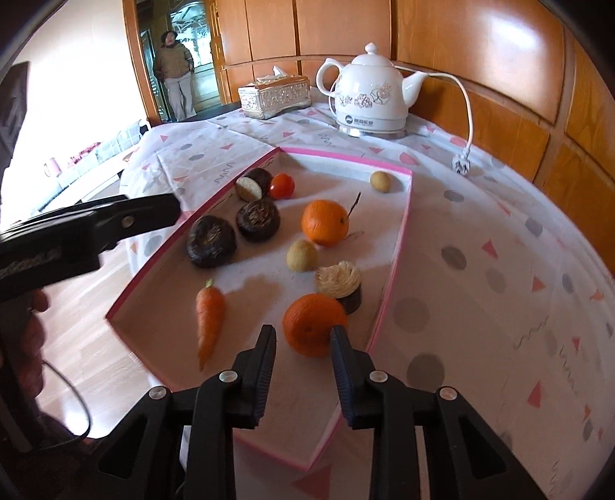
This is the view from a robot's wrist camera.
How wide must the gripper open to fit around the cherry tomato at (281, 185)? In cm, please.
2.7 centimetres
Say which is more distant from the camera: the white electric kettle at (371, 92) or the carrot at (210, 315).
the white electric kettle
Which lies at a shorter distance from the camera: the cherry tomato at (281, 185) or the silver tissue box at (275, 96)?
the cherry tomato
